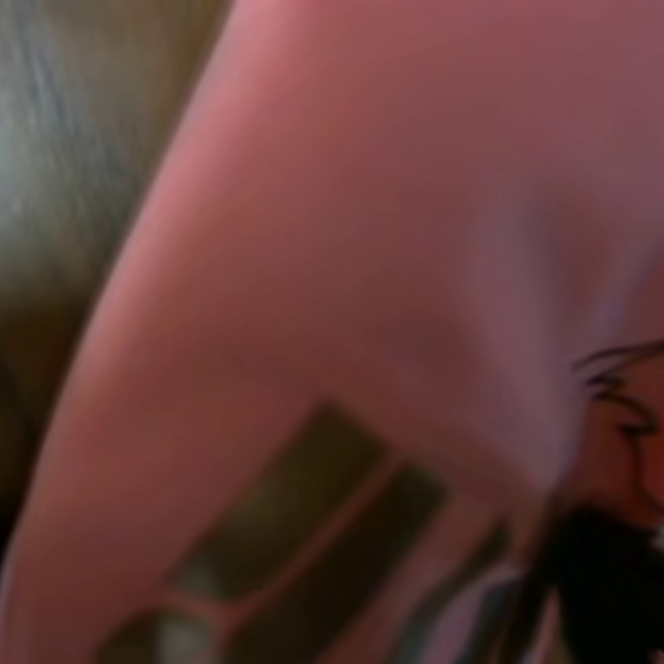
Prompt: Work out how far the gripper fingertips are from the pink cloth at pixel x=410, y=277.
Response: 0.048 meters

